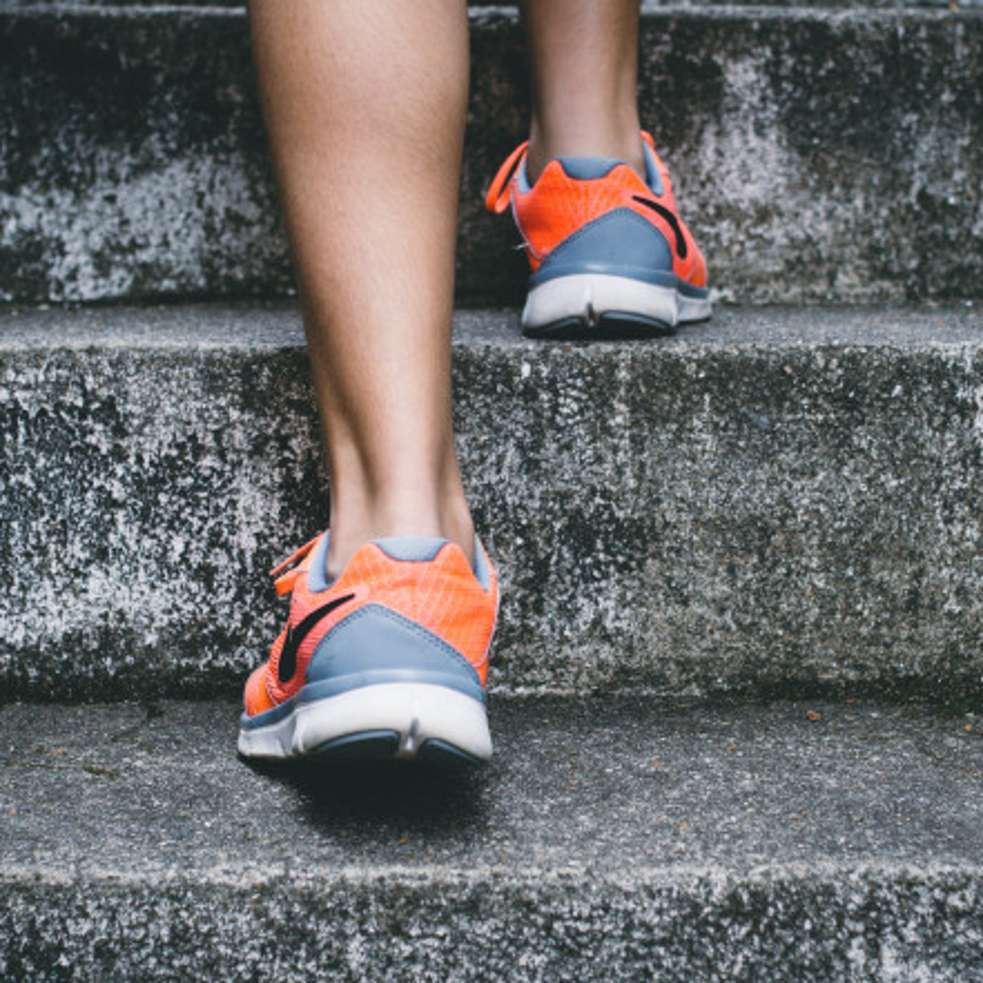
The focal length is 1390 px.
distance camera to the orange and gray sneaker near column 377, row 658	552 mm
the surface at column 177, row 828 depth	565 mm
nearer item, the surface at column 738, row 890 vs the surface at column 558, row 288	the surface at column 738, row 890
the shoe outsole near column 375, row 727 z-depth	543 mm
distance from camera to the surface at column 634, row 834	557 mm
